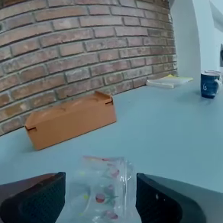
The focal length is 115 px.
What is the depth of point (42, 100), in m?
0.479
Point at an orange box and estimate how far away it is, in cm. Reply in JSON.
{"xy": [71, 121], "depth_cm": 28.9}
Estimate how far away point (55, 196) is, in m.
0.077
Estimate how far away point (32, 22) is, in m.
0.356
